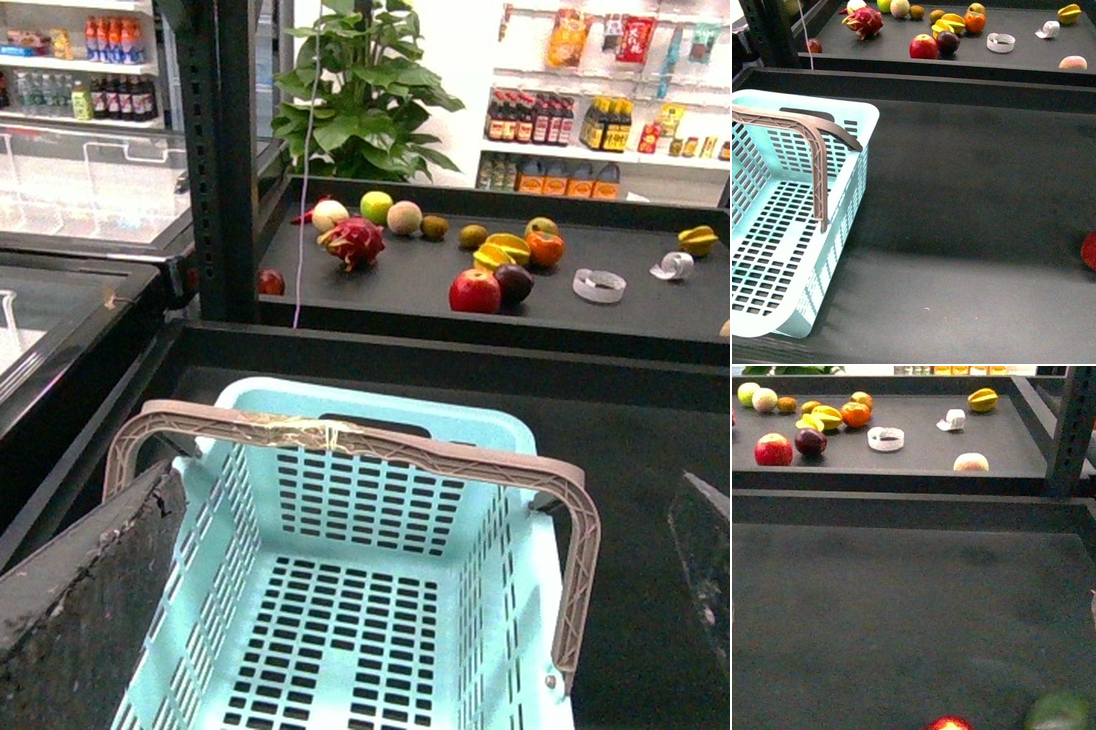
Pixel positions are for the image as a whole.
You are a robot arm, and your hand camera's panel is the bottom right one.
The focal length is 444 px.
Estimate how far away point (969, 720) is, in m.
0.535
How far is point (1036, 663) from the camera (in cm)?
60.0
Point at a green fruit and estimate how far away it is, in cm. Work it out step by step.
Position in the image: (1056, 720)
Opposite edges: (1024, 721), (1087, 721)
Size in the image = 1087 - 1024 = 63 px
Real size ≈ 6.6 cm
Distance = focal length * real size / size in the image = 444 * 6.6 / 63 = 46.5 cm
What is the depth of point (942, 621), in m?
0.670
